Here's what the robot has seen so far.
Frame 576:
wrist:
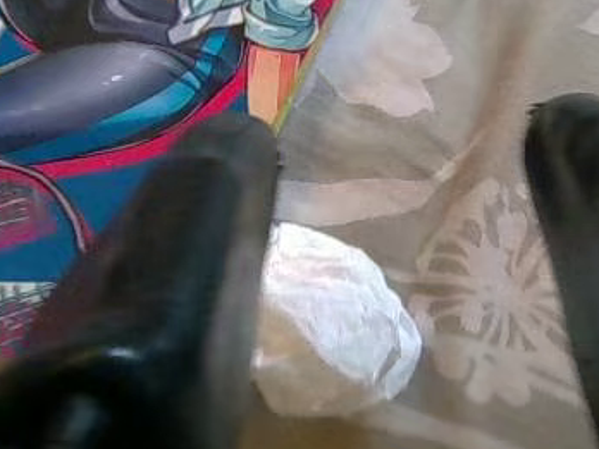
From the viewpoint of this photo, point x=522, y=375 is 16 cm away.
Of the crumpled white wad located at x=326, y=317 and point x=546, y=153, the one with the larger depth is the crumpled white wad located at x=326, y=317.
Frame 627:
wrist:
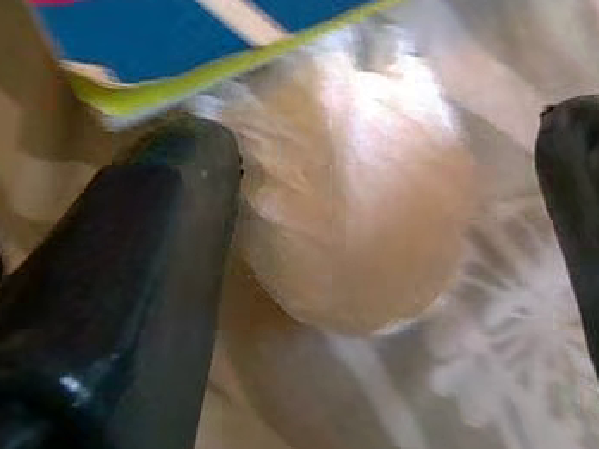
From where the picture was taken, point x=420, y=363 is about 12 cm away.
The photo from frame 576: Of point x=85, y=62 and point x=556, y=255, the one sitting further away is point x=85, y=62.
